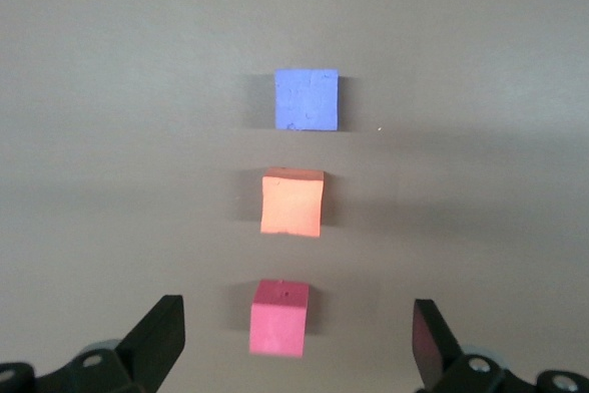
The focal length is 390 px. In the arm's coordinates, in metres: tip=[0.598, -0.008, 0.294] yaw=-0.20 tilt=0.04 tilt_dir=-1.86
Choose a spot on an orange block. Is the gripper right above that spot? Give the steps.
Orange block: pixel (292, 191)
Spot straight below the gripper: (314, 204)
Error right in the picture ≈ -0.022 m
Error up in the picture ≈ 0.013 m
Picture right, in the arm's axes = (cos(yaw), sin(yaw)) = (cos(-0.20), sin(-0.20)) = (0.980, -0.199)
Picture up, in the arm's axes = (-sin(yaw), cos(yaw)) = (0.199, 0.980)
Move = error right × picture right + error up × picture up = -0.022 × (0.980, -0.199) + 0.013 × (0.199, 0.980) = (-0.019, 0.017) m
Target = tip + move = (0.598, -0.008) + (-0.019, 0.017) = (0.579, 0.009) m
Length of the move = √((-0.019)² + 0.017²) = 0.025 m
Lined up (within 0.02 m)? 0.025 ≥ 0.02, so no
